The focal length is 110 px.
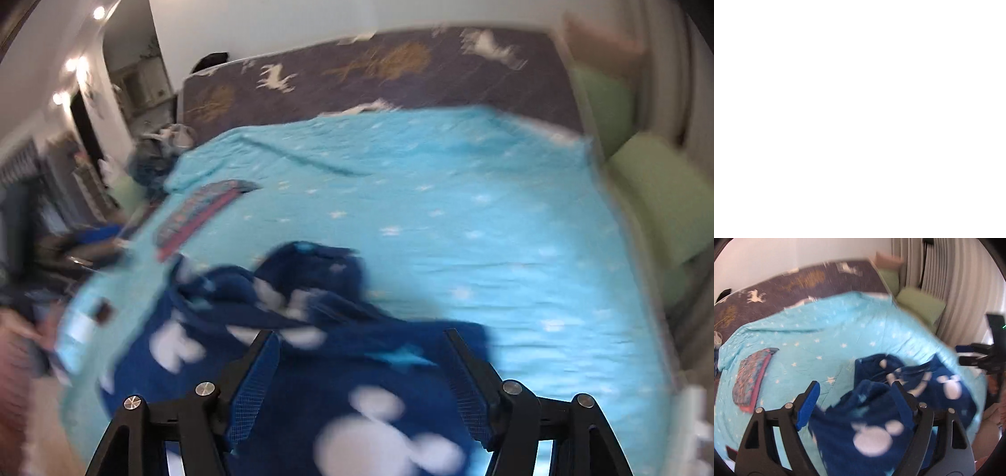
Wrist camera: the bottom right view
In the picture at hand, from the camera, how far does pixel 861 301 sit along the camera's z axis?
804 mm

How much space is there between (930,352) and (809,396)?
53.3 cm

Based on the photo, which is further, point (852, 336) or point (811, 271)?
point (811, 271)

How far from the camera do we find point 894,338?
48.7 cm

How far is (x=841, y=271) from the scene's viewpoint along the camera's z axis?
83.6 cm

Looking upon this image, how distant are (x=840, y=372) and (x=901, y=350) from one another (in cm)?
26.8

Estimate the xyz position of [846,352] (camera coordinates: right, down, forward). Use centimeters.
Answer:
(-2.7, -0.7, 38.7)

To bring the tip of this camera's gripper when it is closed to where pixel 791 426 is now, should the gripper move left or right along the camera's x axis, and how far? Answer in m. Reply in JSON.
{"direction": "left", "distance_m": 0.037}

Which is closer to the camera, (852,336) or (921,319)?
(852,336)

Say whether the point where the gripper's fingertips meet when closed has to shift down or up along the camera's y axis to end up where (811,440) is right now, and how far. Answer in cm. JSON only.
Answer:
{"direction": "down", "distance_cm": 15.4}

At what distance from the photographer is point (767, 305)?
62.7 centimetres

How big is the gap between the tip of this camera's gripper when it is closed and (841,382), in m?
0.18

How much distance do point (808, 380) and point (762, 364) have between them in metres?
0.20

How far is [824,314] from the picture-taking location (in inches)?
26.64

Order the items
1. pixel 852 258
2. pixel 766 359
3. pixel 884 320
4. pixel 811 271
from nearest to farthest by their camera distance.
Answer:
1. pixel 766 359
2. pixel 884 320
3. pixel 811 271
4. pixel 852 258

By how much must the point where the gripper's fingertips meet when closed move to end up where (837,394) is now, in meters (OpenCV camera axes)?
(-0.045, 0.069, 0.142)

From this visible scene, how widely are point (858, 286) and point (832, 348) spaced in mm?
733

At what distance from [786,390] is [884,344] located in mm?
398

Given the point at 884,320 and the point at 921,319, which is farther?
the point at 921,319

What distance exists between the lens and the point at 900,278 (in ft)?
3.76

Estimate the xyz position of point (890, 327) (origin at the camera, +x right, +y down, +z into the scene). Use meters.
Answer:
(0.183, -0.135, 0.550)

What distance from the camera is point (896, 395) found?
0.294ft

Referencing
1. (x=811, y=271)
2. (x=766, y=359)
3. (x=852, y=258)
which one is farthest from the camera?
(x=852, y=258)

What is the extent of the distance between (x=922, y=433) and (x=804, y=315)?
755 millimetres

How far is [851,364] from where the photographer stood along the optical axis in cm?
34.6

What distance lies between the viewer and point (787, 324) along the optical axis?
0.59m

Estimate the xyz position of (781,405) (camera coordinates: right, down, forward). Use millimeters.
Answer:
(-201, 143, 237)
